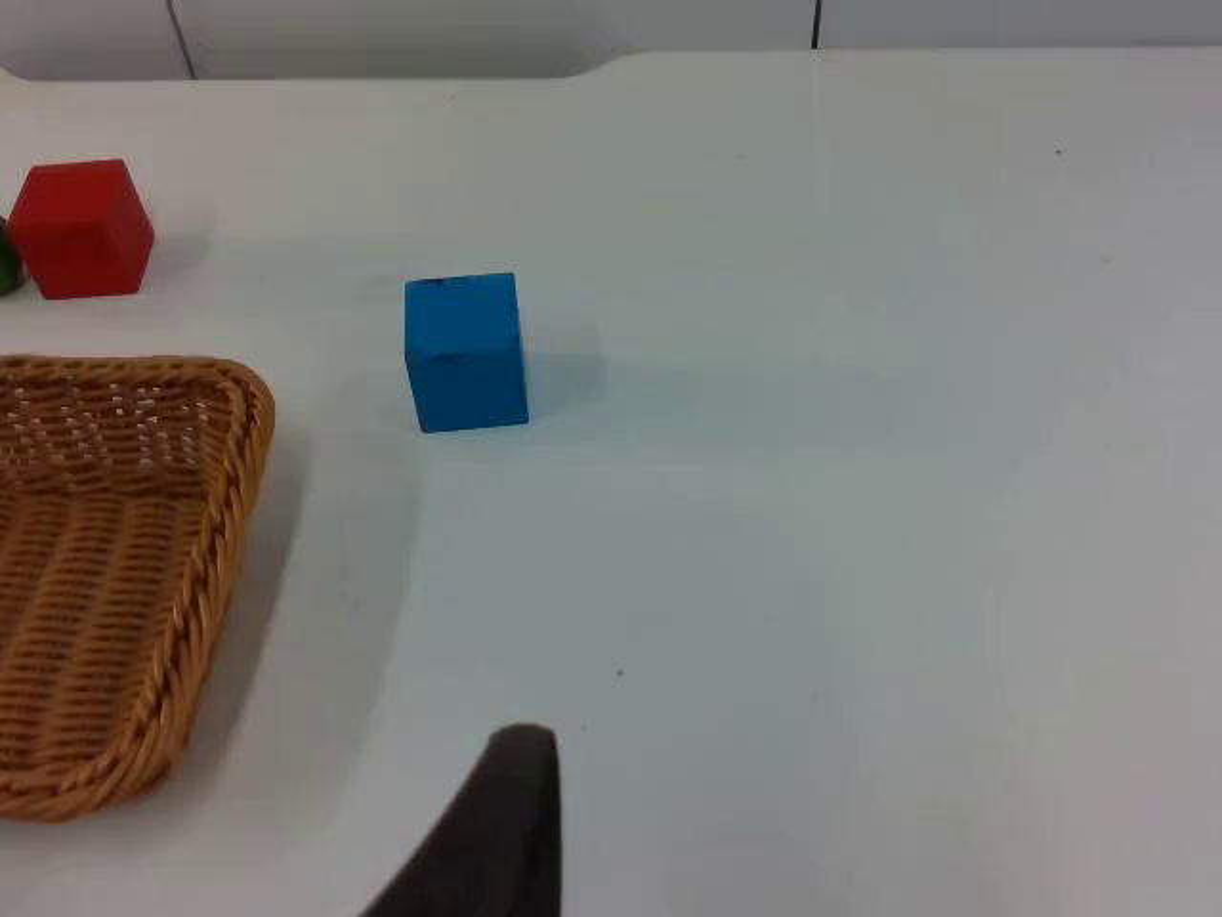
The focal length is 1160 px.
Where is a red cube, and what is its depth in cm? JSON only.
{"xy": [79, 224], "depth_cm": 56.7}
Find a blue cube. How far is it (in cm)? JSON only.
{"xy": [464, 333], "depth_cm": 49.9}
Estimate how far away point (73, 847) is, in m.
0.41
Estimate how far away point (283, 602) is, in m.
0.47
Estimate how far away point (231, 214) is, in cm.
64.3
